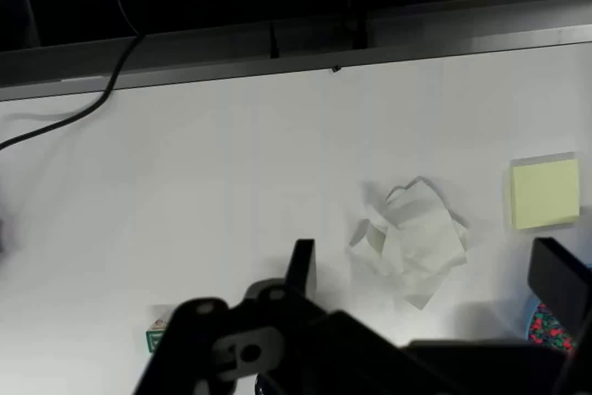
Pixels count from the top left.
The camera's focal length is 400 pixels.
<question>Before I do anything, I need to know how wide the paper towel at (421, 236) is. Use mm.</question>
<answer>119 millimetres</answer>
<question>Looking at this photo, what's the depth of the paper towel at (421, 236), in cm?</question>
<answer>50.8 centimetres</answer>
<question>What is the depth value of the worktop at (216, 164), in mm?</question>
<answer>495 millimetres</answer>
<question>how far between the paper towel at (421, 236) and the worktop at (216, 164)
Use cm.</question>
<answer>27.0 centimetres</answer>
